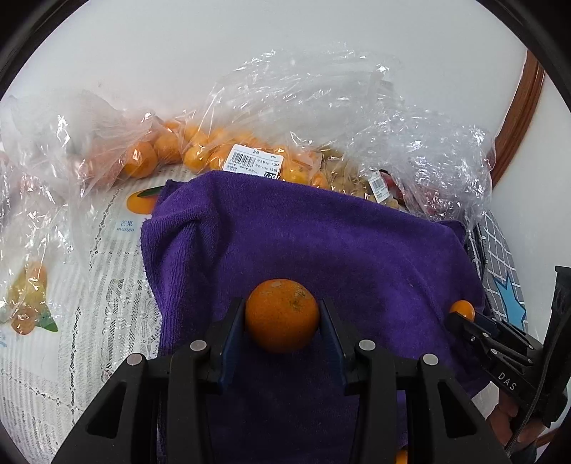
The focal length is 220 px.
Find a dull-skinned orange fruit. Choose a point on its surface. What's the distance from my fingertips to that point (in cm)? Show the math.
Where the fingertips would meet: pixel (281, 304), depth: about 13.1 cm
Dull-skinned orange fruit: pixel (282, 316), depth: about 10.2 cm
Forward = object depth - fingertip depth = 10.2 - 13.1 = -2.9 cm
Right of the fingertips: about 0.0 cm
Down from the fingertips: about -0.2 cm
Distance = sqrt(forward^2 + right^2 + down^2) = sqrt((-2.9)^2 + 0.0^2 + (-0.2)^2) = 2.9 cm
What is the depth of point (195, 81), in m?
0.208
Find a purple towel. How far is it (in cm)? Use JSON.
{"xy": [321, 250], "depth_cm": 19.4}
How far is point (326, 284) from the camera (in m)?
0.172
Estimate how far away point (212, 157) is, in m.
0.213
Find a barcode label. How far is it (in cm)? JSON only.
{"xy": [254, 162], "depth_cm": 21.5}
